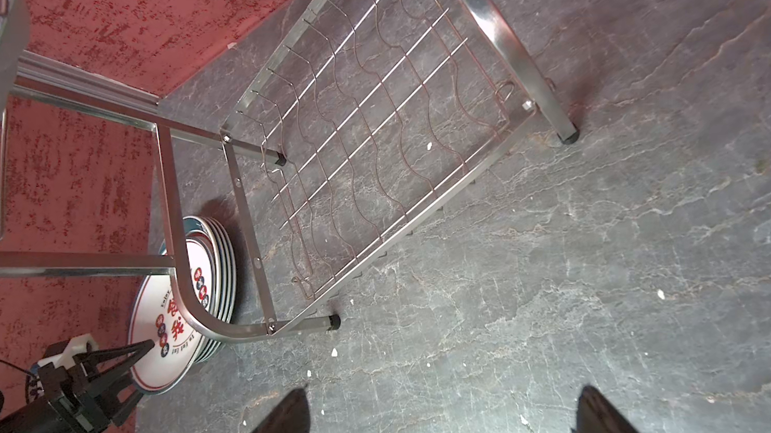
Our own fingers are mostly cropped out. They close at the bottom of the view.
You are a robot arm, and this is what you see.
the dish rack seen at (399, 89) left/right from fingers ... left 4.5 cm
up-down alignment to the dish rack seen at (399, 89), tool frame ... up 2.9 cm
jaw tips to the dish rack seen at (399, 89) forward along the tool axis ... 34.9 cm
